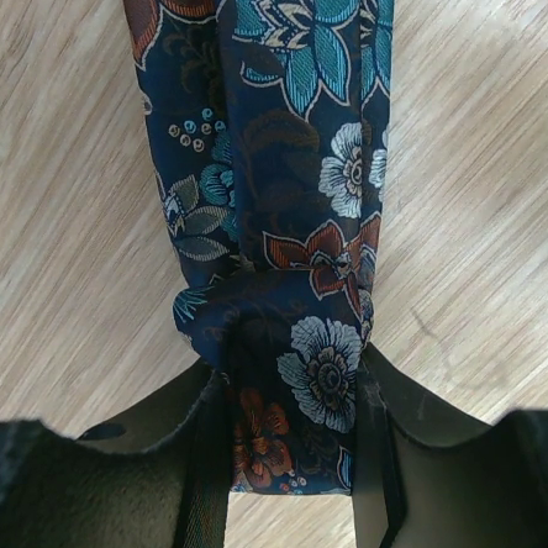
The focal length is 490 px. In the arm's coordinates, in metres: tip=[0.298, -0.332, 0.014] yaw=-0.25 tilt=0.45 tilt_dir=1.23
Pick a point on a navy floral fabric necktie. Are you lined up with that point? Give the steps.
Navy floral fabric necktie: pixel (263, 66)
Spot straight below the gripper: (293, 328)
Gap right in the picture ≈ -0.007 m
Gap up in the picture ≈ 0.075 m
Picture right, in the arm's axes = (cos(yaw), sin(yaw)) = (cos(-0.25), sin(-0.25)) = (0.969, -0.247)
Picture up, in the arm's axes = (-sin(yaw), cos(yaw)) = (0.247, 0.969)
Move = gap right × picture right + gap up × picture up = -0.007 × (0.969, -0.247) + 0.075 × (0.247, 0.969) = (0.012, 0.074) m
Goal = tip + move = (0.298, -0.332) + (0.012, 0.074) = (0.310, -0.258) m
Distance to move = √(0.012² + 0.074²) = 0.075 m
Lined up (within 0.02 m)? 0.075 ≥ 0.02, so no
